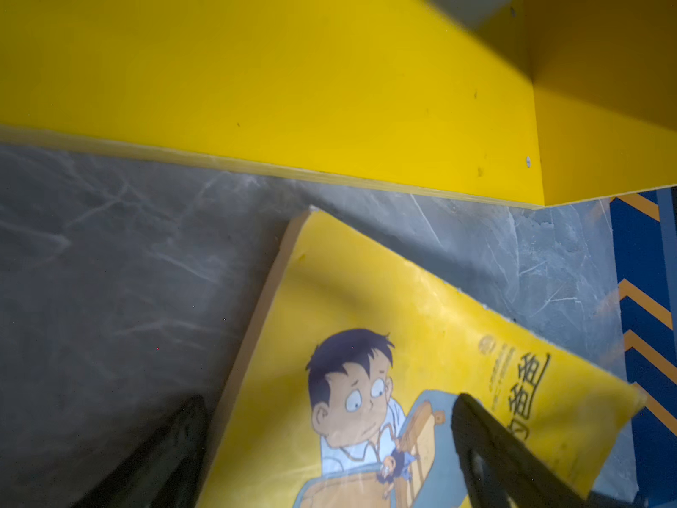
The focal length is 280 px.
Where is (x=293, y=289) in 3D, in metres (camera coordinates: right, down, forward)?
(-0.016, 0.012, 0.101)

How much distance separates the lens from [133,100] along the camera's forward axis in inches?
3.22

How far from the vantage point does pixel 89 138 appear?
7.6cm

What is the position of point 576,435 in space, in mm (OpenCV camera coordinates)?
(130, 93, 160)

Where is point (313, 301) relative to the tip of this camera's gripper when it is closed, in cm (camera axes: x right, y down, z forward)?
(-0.6, -3.3, 1.0)

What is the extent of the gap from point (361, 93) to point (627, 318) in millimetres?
650

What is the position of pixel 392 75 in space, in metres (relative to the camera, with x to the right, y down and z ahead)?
(0.028, -0.089, 0.151)

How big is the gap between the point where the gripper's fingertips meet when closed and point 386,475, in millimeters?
50

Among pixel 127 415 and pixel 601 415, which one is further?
pixel 601 415

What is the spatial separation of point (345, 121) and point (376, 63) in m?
0.040

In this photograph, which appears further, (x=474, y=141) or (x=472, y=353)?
(x=474, y=141)

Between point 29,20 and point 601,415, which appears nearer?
point 29,20

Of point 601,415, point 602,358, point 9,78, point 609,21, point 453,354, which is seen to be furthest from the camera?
point 602,358

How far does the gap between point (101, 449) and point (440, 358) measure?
5.00 inches

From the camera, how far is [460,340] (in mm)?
137

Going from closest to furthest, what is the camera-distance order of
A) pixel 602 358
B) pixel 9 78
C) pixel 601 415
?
pixel 9 78 < pixel 601 415 < pixel 602 358

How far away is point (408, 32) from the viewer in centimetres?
16.3

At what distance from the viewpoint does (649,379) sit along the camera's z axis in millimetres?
493

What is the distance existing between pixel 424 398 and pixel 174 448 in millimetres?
99

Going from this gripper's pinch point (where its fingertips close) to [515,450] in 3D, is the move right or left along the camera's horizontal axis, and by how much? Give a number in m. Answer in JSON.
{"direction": "right", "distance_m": 0.046}

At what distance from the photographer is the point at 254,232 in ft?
0.369

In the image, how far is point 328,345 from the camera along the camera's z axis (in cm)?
10.7

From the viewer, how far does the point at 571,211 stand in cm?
36.1

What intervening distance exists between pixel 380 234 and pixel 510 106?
184mm

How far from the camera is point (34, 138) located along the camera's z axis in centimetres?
7.3

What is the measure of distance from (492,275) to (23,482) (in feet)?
0.847

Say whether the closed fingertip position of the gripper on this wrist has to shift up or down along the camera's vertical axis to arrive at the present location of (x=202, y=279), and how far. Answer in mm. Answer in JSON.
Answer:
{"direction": "up", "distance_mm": 41}
